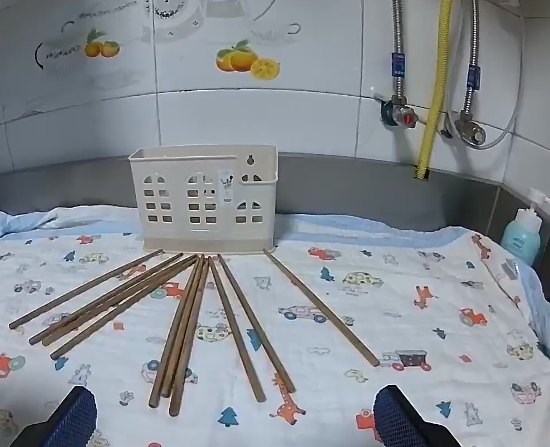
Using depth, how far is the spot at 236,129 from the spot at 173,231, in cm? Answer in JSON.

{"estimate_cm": 20.9}

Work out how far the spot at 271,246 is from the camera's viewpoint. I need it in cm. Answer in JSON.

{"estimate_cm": 49.2}

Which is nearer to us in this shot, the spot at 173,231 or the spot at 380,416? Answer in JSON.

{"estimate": "spot at 380,416"}

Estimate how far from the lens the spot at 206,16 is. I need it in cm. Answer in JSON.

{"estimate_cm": 47.5}

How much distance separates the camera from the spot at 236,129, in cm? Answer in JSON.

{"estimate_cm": 55.9}

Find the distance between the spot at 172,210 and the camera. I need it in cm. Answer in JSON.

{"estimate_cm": 45.1}

